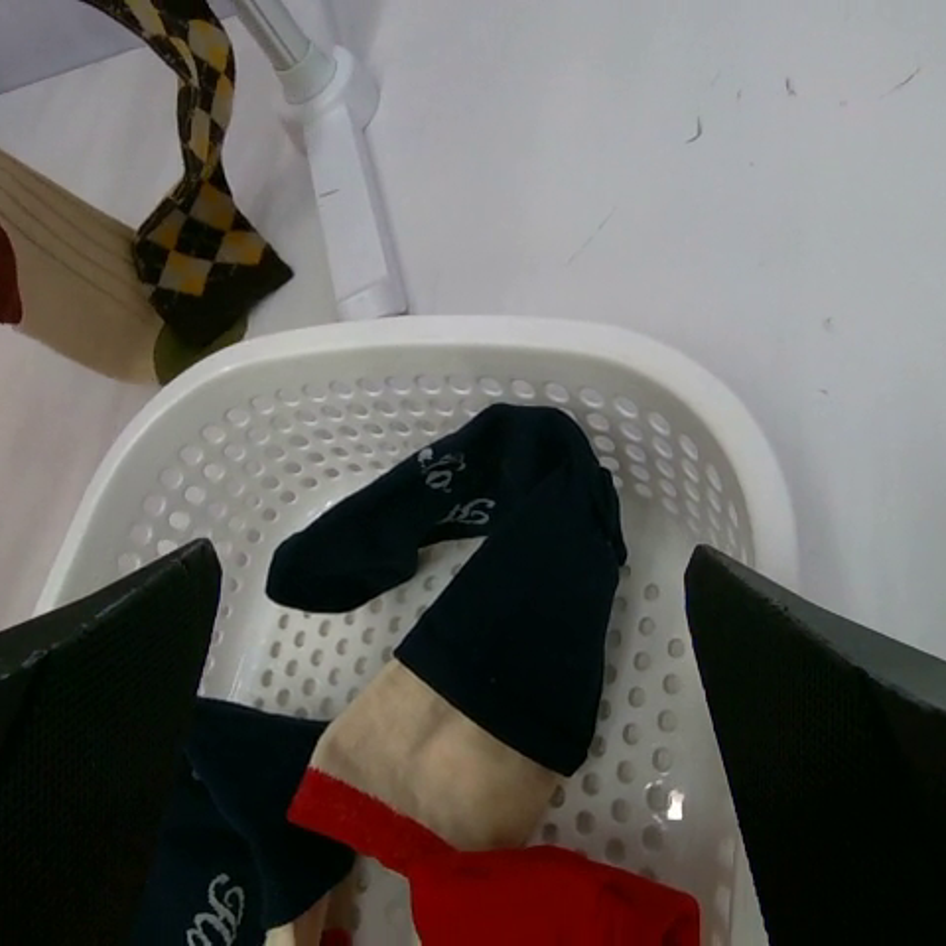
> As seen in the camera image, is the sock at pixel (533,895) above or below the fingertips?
The sock at pixel (533,895) appears below the fingertips in the camera image.
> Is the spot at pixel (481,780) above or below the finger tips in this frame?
In the frame, the spot at pixel (481,780) is below the finger tips.
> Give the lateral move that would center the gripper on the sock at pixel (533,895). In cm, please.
Close to 2.1 centimetres right.
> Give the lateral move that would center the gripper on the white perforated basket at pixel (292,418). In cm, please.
Close to 6.2 centimetres left.
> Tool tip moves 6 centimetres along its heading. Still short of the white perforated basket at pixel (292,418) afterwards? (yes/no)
Yes
